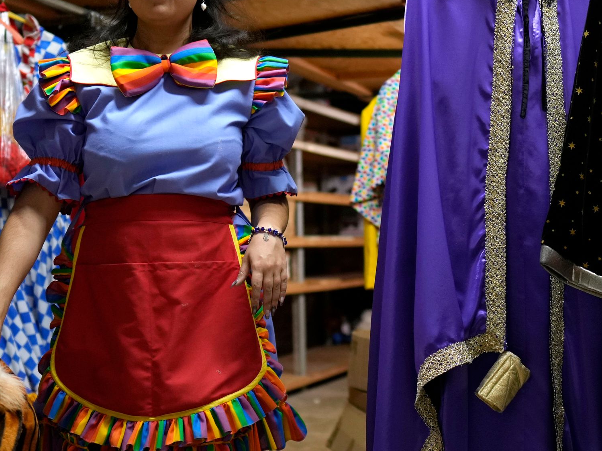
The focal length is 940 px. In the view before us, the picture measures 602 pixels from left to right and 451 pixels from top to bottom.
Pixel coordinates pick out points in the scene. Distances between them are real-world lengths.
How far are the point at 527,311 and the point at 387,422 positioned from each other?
333mm

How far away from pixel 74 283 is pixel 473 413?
0.82 m

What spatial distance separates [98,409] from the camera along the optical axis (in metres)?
1.80

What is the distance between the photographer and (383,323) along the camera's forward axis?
1.74 meters

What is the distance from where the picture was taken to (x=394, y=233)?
68.3 inches

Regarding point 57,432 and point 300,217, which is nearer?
point 57,432

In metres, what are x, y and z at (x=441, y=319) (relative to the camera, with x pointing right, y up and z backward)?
(0.25, -0.17, -1.65)

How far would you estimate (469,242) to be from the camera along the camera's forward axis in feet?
5.62

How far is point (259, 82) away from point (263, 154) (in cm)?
14

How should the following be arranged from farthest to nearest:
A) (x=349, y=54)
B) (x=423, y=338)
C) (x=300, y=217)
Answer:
(x=300, y=217) → (x=349, y=54) → (x=423, y=338)

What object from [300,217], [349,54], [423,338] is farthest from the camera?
[300,217]

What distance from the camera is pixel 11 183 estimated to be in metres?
2.05

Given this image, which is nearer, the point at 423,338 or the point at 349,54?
the point at 423,338

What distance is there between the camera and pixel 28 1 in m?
3.63

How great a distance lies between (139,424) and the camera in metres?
1.75

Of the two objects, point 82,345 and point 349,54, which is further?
point 349,54

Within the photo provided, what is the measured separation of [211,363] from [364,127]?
225 cm

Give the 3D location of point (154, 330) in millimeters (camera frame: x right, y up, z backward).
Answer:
(-271, -198, -1777)

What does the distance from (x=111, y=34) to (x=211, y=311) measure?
0.63 metres

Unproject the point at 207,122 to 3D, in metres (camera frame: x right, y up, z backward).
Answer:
(-0.18, 0.20, -1.84)

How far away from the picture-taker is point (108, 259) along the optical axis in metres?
1.84

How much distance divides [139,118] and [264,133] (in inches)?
9.7

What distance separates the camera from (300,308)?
576cm
